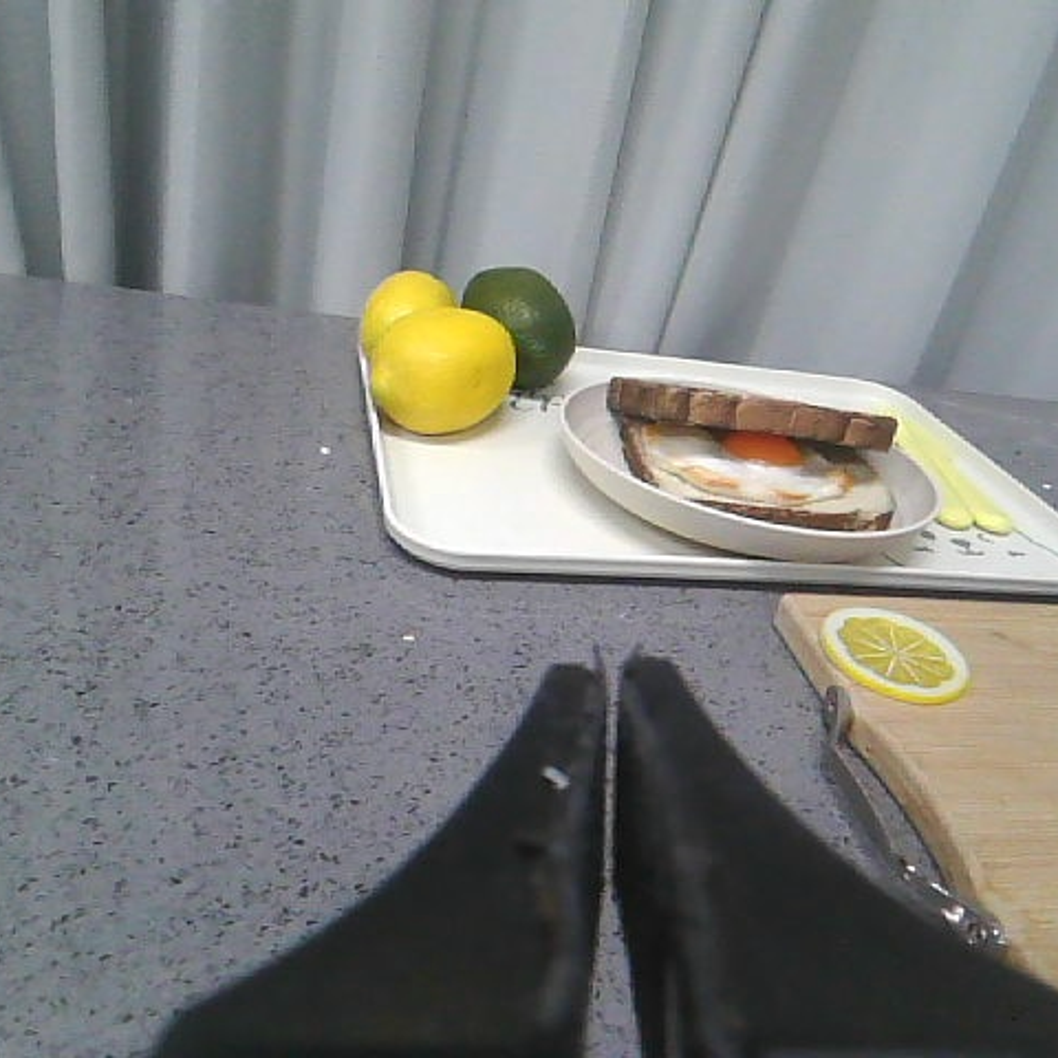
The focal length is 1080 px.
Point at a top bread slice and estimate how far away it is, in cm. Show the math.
Location: (638, 397)
Edges: (609, 394), (893, 433)
Apparent size = √((893 - 609)² + (433 - 394)²) = 287 px
True size ≈ 14.7 cm
Distance = focal length × true size / apparent size = 1080 × 14.7 / 287 = 55.3 cm
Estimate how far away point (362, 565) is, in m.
0.438
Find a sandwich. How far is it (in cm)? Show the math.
Location: (741, 452)
Edges: (620, 436), (879, 477)
Apparent size = √((879 - 620)² + (477 - 436)²) = 262 px
True size ≈ 13.9 cm
Distance = focal length × true size / apparent size = 1080 × 13.9 / 262 = 57.3 cm
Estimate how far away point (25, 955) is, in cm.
25.7
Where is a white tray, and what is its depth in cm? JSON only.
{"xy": [490, 497], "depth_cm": 51.3}
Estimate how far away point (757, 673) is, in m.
0.427
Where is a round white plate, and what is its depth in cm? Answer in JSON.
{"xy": [829, 549], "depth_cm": 48.9}
